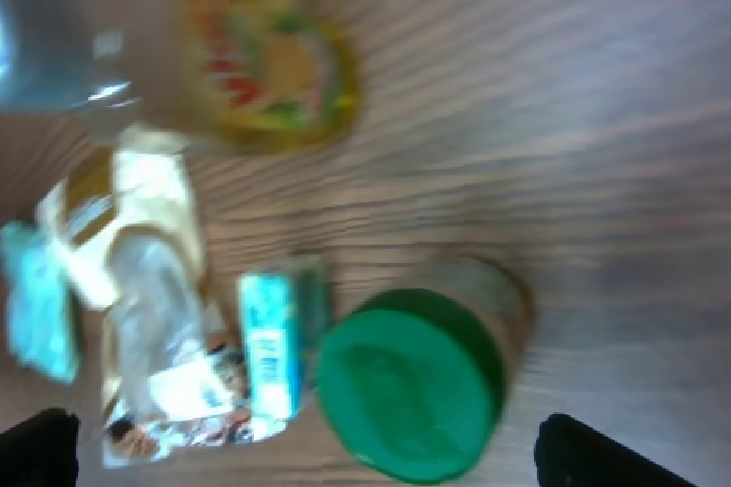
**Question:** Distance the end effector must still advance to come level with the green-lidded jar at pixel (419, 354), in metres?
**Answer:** I'd say 0.057 metres.

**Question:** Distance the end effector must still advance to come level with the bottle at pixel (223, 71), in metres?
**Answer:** I'd say 0.089 metres.

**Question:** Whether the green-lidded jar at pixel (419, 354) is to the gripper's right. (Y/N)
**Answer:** Y

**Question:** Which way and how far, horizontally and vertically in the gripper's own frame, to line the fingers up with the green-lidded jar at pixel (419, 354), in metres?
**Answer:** Go 0.032 metres right and 0.020 metres down.

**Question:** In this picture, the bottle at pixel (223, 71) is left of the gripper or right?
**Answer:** Hmm, left.

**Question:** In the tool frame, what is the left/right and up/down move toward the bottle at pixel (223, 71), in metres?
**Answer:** You'd move 0.030 metres left and 0.064 metres up.

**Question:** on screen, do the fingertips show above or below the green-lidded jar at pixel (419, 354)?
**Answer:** The fingertips appear below the green-lidded jar at pixel (419, 354) in the image.

